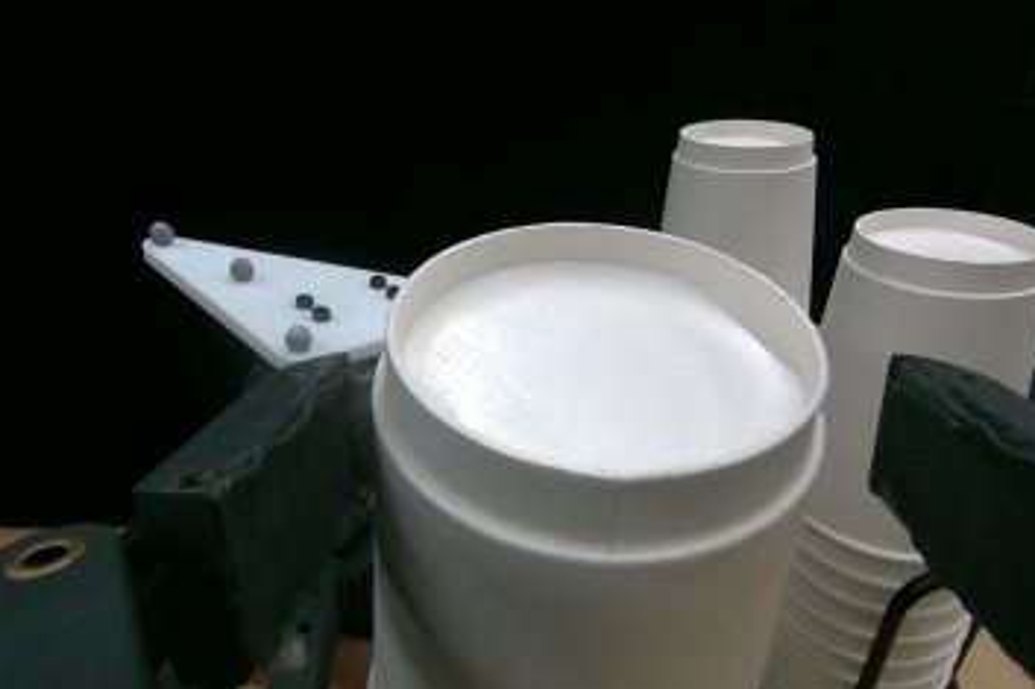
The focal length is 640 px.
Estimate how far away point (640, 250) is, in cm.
12.1
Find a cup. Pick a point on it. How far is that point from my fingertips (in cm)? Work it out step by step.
Where the fingertips would meet: at (614, 388), depth ≈ 11.2 cm
Cup: at (740, 194), depth ≈ 27.1 cm
Ahead = object depth - fingertip depth = 27.1 - 11.2 = 15.9 cm
Right of the fingertips ≈ 6.6 cm
Down from the fingertips ≈ -7.3 cm
Straight-line distance = √(ahead² + right² + down²) = √(15.9² + 6.6² + (-7.3)²) = 18.7 cm
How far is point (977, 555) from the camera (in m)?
0.07
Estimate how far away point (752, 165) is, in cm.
26.8
